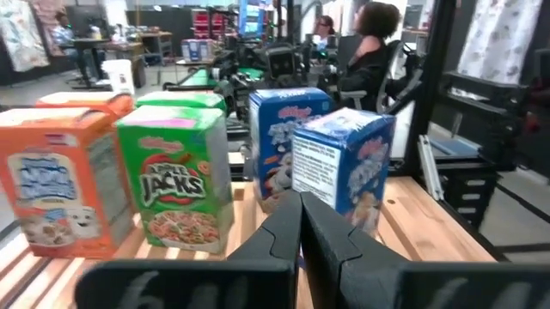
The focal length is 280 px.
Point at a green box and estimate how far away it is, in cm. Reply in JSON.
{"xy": [176, 175], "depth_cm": 21.4}
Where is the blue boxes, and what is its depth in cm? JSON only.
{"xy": [341, 167], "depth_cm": 16.7}
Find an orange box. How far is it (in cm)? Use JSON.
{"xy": [63, 185], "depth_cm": 21.3}
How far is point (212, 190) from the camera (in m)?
0.216
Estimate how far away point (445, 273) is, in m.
0.035
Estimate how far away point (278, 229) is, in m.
0.072
